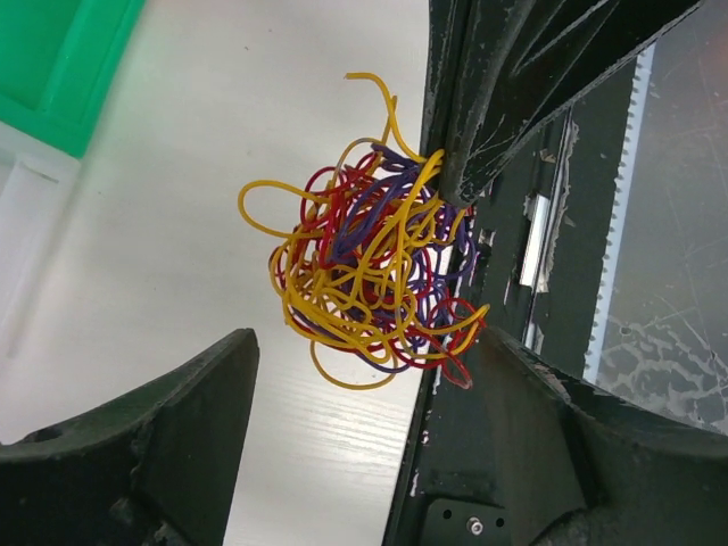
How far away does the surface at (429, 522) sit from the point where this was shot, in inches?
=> It's 12.8 inches away.
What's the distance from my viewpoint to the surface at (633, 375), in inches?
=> The depth is 14.7 inches.
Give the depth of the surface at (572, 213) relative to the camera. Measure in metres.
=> 0.370 metres, roughly.
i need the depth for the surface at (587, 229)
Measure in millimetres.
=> Its depth is about 373 millimetres.
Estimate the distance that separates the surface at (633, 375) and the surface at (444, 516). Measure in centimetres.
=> Straight line: 18.2 centimetres.
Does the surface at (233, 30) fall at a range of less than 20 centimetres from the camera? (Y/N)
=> N.
